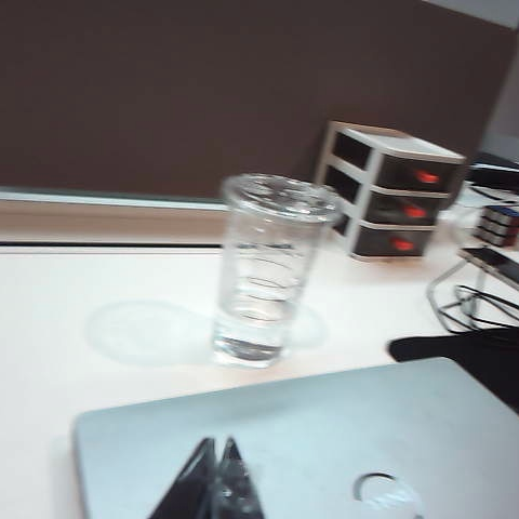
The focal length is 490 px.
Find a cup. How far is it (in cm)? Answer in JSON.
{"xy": [280, 216], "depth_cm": 34.5}
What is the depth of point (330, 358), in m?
0.451
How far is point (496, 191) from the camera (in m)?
1.349
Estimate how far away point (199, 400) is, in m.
0.335
